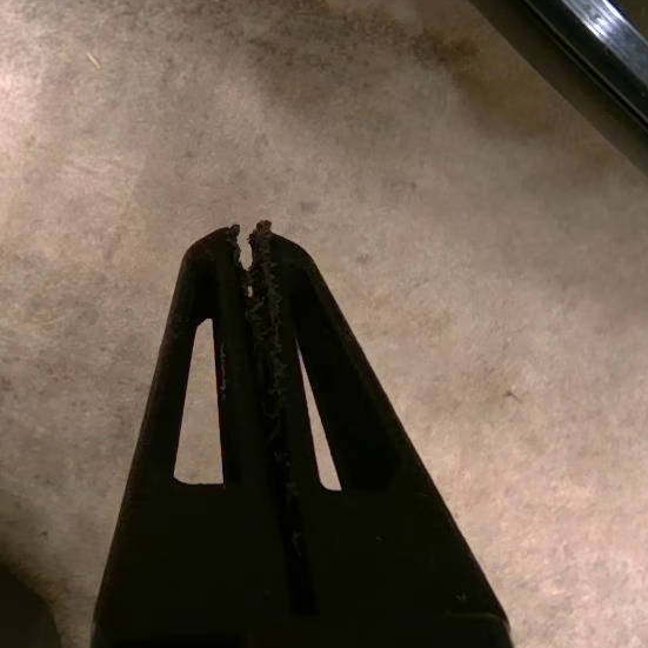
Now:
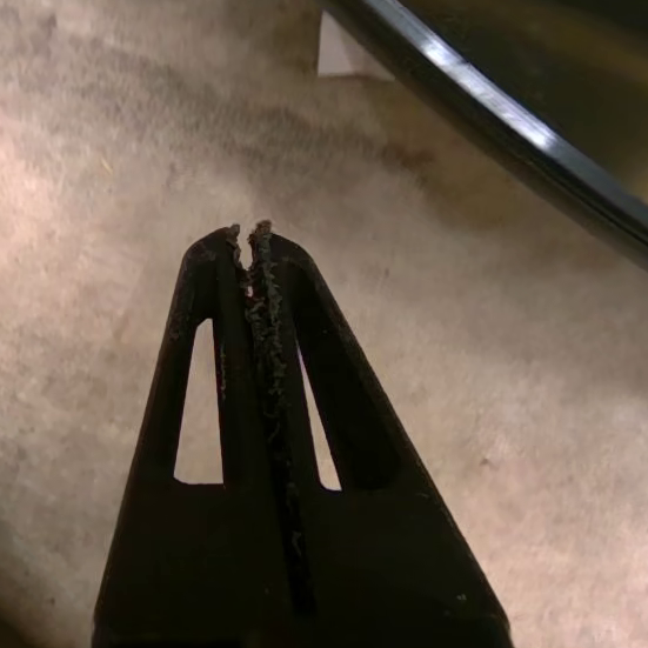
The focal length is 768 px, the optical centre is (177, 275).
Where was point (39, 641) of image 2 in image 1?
[31, 574]
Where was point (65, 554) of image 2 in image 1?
[56, 487]
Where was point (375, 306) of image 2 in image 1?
[399, 224]
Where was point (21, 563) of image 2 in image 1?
[10, 498]
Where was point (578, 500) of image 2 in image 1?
[605, 433]
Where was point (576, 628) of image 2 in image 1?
[591, 561]
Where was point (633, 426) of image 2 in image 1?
out of view
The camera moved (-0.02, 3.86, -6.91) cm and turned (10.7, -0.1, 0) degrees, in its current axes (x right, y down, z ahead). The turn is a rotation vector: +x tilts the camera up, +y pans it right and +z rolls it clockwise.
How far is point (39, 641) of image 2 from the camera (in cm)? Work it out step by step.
Same point in image 1: (31, 574)
Lens distortion: small
Corrected for the turn = (31, 574) rotated by (-10.7, 0.1, 0) degrees = (18, 754)
Disparity in y = 754 - 641 = 113 px
Pixels from centre = 754 - 275 = 479 px
Depth = (focal length * move down - pixels from centre * move ahead) / disparity = (768 * 3.86 - 479 * (-6.91)) / 113 = (2964.48 - (-3309.89)) / 113 = 6274.37 / 113 = 55.5 cm
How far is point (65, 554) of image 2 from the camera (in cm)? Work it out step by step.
Same point in image 1: (56, 487)
Lens distortion: small
Corrected for the turn = (56, 487) rotated by (-10.7, 0.1, 0) degrees = (49, 652)
Disparity in y = 652 - 554 = 98 px
Pixels from centre = 652 - 275 = 377 px
Depth = (focal length * move down - pixels from centre * move ahead) / disparity = (768 * 3.86 - 377 * (-6.91)) / 98 = (2964.48 - (-2605.07)) / 98 = 5569.55 / 98 = 56.8 cm
